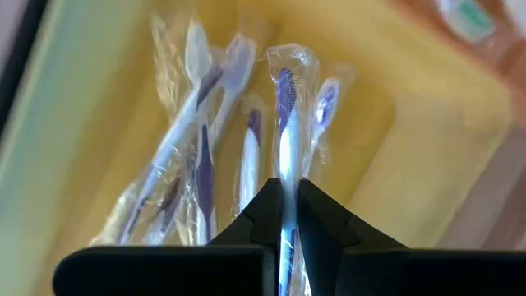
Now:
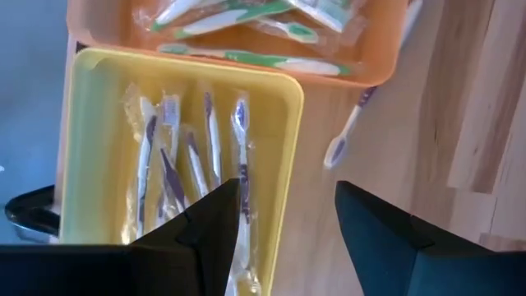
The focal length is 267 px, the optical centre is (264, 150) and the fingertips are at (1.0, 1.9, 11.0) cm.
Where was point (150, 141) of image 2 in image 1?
[197, 107]
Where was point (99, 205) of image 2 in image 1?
[53, 199]
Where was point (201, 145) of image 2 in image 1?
[267, 132]
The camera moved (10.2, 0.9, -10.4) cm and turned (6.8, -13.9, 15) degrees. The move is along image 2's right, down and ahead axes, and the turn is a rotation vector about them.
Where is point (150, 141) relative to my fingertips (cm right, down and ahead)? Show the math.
Same point in image 1: (197, 107)
Lens distortion: small
With the camera's turn undone = (197, 107) rotated by (-6.8, 13.9, -15) degrees = (258, 149)
Shift in x = 258 - 150 = 108 px
Pixels from centre = 258 - 264 = -6 px
Depth = (focal length · move right - pixels from centre · move ahead) / shift = (267 · 10.2 - (-6) · (-10.4)) / 108 = (2723.4 - 62.4) / 108 = 2661 / 108 = 24.6 cm
Right of the camera = (x - centre x) · depth / focal length = (150 - 264) · 24.6 / 267 = -10.5 cm
Down from the camera = (y - centre y) · depth / focal length = (141 - 150) · 24.6 / 267 = -0.8 cm
From the fingertips = (right, down, depth) - fingertips = (-10.5, -0.8, 24.6) - (1.0, 1.9, 11.0) = (-11.5, -2.7, 13.6) cm
Between the fingers? no
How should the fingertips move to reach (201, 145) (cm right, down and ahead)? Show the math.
Same point in image 1: (267, 132)
Lens distortion: small
With the camera's turn undone = (267, 132) rotated by (-6.8, 13.9, -15) degrees = (332, 155)
Shift in x = 332 - 201 = 131 px
Pixels from centre = 332 - 264 = 68 px
Depth = (focal length · move right - pixels from centre · move ahead) / shift = (267 · 10.2 - 68 · (-10.4)) / 131 = (2723.4 - (-707.2)) / 131 = 3430.6 / 131 = 26.2 cm
Right of the camera = (x - centre x) · depth / focal length = (201 - 264) · 26.2 / 267 = -6.2 cm
Down from the camera = (y - centre y) · depth / focal length = (145 - 150) · 26.2 / 267 = -0.5 cm
From the fingertips = (right, down, depth) - fingertips = (-6.2, -0.5, 26.2) - (1.0, 1.9, 11.0) = (-7.2, -2.4, 15.2) cm
Between the fingers? no
